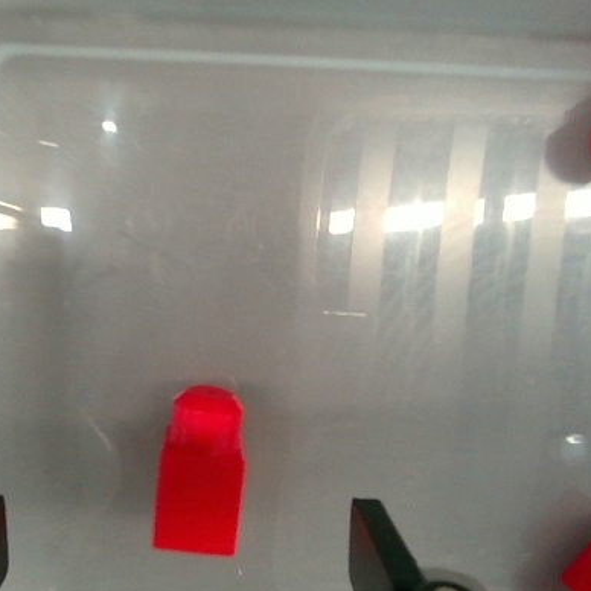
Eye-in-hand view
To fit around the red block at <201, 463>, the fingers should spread 1 inch.
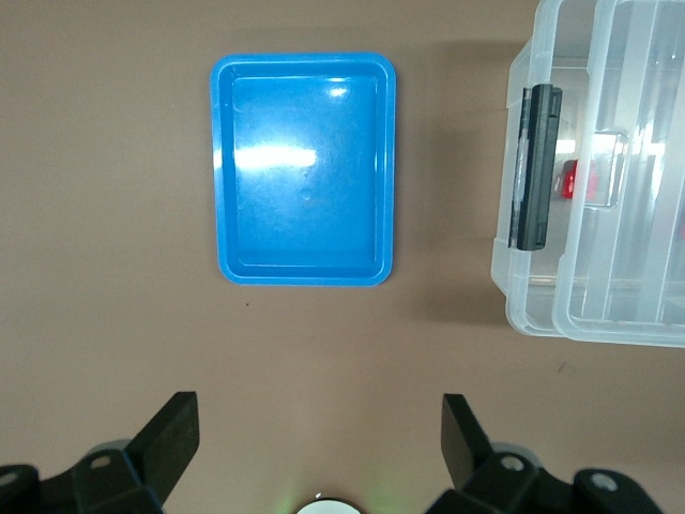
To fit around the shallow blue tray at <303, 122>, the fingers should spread 10 inches.
